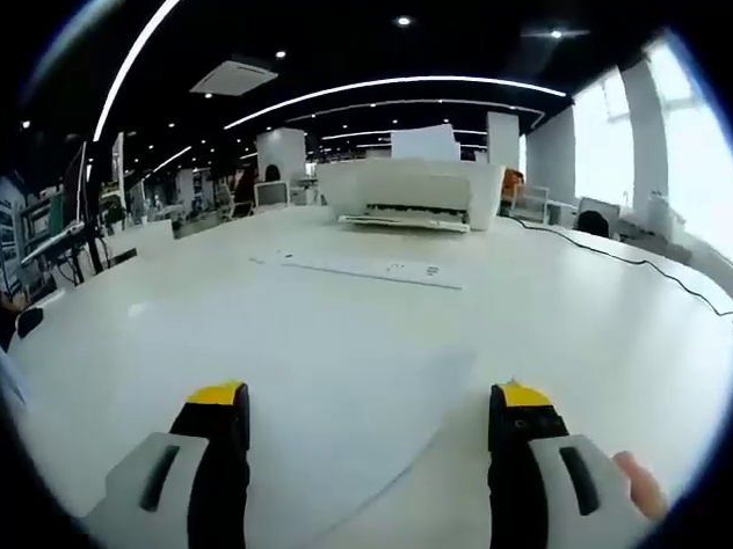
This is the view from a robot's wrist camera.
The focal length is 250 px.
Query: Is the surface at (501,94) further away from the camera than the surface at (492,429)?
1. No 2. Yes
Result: 2
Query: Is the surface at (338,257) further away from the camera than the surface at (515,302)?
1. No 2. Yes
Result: 2
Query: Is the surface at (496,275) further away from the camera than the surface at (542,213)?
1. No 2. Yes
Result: 1
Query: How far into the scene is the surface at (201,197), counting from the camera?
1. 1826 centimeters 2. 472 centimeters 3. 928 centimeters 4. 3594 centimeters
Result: 2
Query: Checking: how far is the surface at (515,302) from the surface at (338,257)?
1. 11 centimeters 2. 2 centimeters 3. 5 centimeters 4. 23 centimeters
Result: 4
